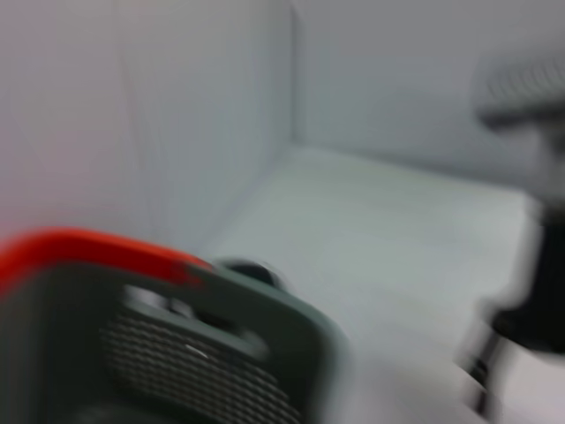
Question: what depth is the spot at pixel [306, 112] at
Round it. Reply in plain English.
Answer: In this image, the depth of the spot at pixel [306, 112] is roughly 0.88 m.

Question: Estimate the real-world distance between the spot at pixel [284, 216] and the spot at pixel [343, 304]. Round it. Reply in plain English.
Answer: The actual distance between the spot at pixel [284, 216] and the spot at pixel [343, 304] is close to 0.18 m.

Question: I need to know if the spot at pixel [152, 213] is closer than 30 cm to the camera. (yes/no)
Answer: No

